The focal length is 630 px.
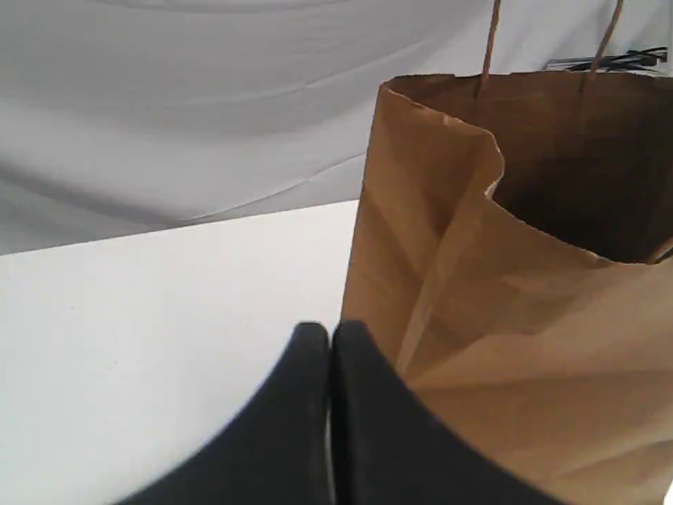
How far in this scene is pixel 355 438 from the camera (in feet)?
0.259

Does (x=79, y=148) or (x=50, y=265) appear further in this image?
(x=79, y=148)

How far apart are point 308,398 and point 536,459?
1.050 ft

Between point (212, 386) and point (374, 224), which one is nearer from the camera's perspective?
point (374, 224)

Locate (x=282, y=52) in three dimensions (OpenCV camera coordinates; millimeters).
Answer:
(-106, -390, 1211)

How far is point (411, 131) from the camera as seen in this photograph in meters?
0.341

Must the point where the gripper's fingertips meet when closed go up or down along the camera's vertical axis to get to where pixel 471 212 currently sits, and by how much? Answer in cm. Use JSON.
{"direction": "up", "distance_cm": 4.1}

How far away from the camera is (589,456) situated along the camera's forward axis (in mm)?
375

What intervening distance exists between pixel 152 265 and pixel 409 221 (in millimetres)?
349

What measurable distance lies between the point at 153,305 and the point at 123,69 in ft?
2.110

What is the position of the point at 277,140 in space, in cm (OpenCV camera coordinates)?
(-12.5, -23.6, 131.6)

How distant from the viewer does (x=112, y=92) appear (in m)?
1.091

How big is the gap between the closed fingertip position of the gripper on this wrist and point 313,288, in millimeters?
497

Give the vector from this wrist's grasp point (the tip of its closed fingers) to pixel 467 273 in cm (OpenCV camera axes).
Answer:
(5.9, -1.3, 16.2)

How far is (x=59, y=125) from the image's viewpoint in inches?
42.63

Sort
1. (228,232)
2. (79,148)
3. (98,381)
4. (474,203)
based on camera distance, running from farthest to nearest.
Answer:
(79,148) > (228,232) > (98,381) > (474,203)

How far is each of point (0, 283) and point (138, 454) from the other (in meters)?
0.247

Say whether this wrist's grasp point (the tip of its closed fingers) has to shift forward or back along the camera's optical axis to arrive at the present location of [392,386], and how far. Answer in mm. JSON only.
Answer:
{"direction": "back", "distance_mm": 31}

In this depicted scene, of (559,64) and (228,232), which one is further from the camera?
(559,64)

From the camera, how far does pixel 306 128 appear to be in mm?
1335

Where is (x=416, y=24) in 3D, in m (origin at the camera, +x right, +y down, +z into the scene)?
(0.168, -0.477, 1.301)

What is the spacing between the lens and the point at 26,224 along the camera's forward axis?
116.5 cm

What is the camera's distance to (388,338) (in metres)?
0.420

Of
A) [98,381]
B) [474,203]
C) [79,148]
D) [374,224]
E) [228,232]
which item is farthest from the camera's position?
[79,148]

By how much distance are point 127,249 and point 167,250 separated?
40 mm

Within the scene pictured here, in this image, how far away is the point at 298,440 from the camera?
0.250 feet

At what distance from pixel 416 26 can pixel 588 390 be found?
43.64 inches
